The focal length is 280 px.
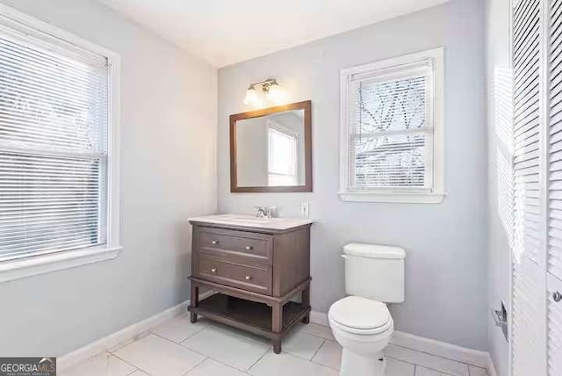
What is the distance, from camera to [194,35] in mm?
2434

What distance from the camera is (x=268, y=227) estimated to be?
2051 millimetres

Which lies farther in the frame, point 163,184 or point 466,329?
point 163,184

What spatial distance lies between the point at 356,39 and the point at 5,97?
2402mm

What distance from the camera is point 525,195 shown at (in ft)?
3.48

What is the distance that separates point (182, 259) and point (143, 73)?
1.68 m

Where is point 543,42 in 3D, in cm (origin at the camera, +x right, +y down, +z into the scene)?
(80, -44, 85)

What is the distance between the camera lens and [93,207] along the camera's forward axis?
6.68ft

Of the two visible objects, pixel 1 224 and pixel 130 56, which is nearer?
pixel 1 224

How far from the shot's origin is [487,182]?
181cm

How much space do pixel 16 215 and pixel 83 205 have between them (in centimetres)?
37

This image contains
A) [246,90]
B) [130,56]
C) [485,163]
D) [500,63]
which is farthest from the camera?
[246,90]

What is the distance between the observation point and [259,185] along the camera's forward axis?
276cm

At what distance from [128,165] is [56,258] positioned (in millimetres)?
792

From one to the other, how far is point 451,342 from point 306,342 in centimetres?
101

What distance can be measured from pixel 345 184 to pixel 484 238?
1000 mm

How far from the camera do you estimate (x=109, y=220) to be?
209 cm

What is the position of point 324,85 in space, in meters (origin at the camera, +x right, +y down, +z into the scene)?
(0.38, -0.88, 2.42)

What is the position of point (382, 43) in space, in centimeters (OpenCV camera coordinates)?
(79, -113, 219)

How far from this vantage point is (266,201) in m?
2.72

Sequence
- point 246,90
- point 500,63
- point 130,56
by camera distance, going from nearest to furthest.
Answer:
point 500,63 → point 130,56 → point 246,90

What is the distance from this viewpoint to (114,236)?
2105 millimetres

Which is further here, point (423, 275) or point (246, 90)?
point (246, 90)
